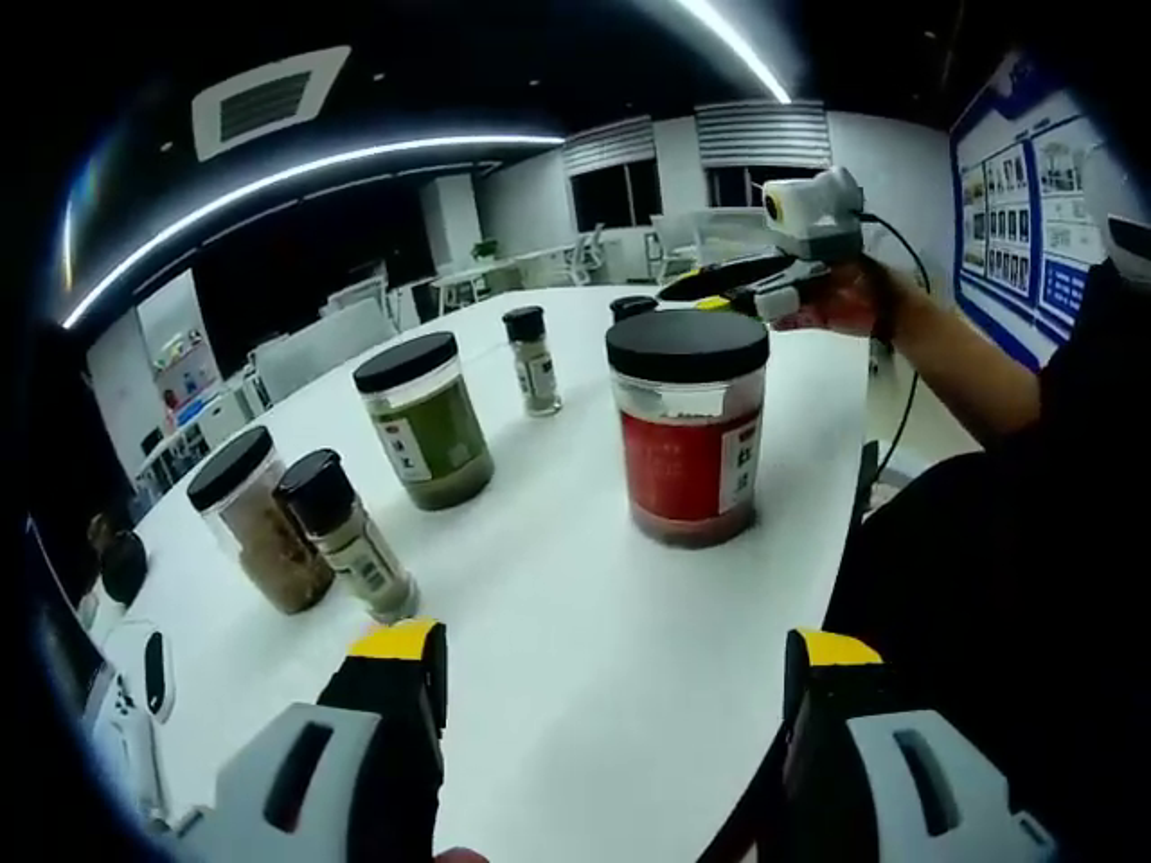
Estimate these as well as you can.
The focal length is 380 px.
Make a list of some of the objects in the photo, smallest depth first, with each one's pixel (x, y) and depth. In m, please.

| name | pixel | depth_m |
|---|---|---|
| small spice bottle | [315, 489] | 0.141 |
| red jar | [689, 383] | 0.160 |
| green jar | [414, 392] | 0.229 |
| small spice bottle | [623, 308] | 0.294 |
| small spice bottle | [524, 326] | 0.327 |
| white office chair | [677, 232] | 2.241 |
| white office chair | [576, 270] | 3.546 |
| window blind | [630, 141] | 3.570 |
| white office chair | [594, 252] | 3.847 |
| green potted plant | [486, 249] | 3.862 |

